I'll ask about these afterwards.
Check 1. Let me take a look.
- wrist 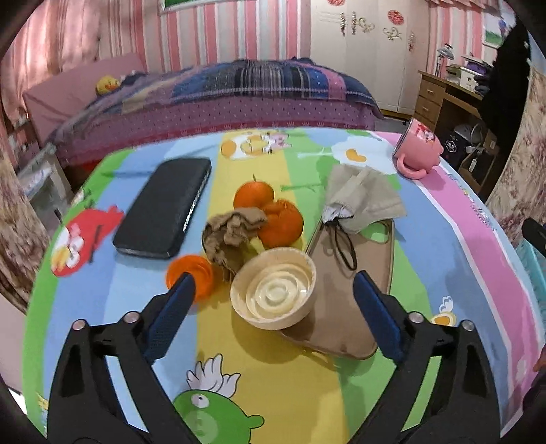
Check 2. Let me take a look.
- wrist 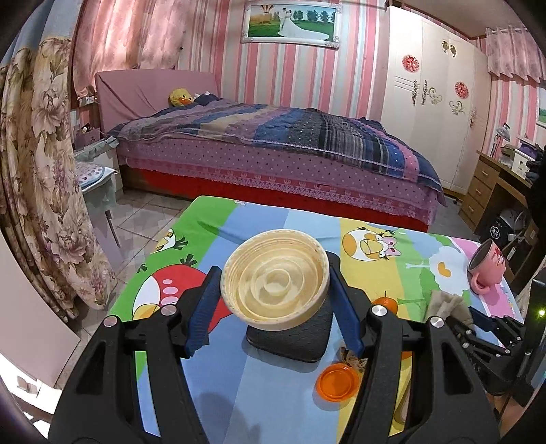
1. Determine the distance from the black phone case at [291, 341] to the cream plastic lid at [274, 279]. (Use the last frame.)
11.1 cm
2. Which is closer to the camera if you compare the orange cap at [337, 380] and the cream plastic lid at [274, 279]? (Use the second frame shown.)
the cream plastic lid
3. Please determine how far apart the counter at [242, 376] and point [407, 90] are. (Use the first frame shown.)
300.7 cm
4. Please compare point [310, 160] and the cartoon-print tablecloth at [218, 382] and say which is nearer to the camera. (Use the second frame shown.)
the cartoon-print tablecloth at [218, 382]
